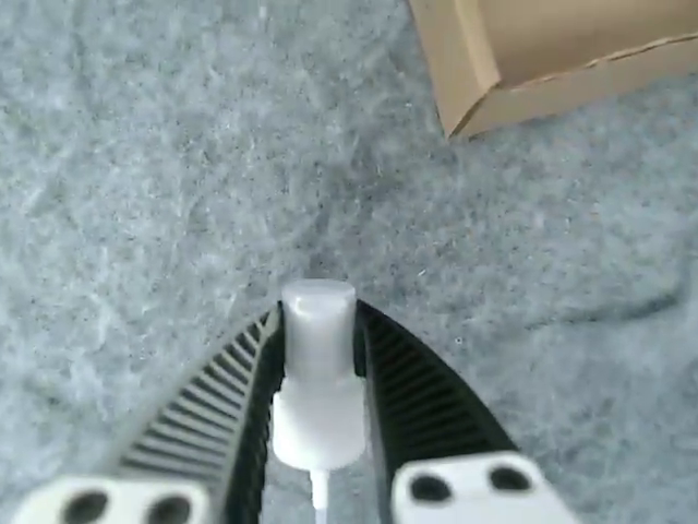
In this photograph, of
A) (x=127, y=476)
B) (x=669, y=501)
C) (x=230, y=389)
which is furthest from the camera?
(x=669, y=501)

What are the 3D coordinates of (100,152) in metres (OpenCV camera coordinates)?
(-0.085, -0.040, 0.171)

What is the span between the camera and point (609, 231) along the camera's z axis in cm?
16.5

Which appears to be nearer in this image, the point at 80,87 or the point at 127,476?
the point at 127,476

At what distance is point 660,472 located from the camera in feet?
0.525

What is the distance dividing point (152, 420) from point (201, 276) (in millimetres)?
84

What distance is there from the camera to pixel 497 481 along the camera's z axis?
7.7 cm

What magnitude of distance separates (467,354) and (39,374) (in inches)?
5.74

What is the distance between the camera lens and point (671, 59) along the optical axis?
13.7 cm

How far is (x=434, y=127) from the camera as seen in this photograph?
167 mm

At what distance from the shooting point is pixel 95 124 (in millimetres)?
171

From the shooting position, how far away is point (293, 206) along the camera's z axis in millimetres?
168

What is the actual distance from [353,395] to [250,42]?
0.124 m

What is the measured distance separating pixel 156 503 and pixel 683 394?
16.5 centimetres

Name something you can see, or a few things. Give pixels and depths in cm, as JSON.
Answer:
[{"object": "cardboard box", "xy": [524, 56], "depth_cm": 16.3}]

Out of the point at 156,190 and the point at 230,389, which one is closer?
the point at 230,389

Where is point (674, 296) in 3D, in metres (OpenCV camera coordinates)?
(0.108, 0.010, 0.163)

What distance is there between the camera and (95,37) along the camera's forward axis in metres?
0.172
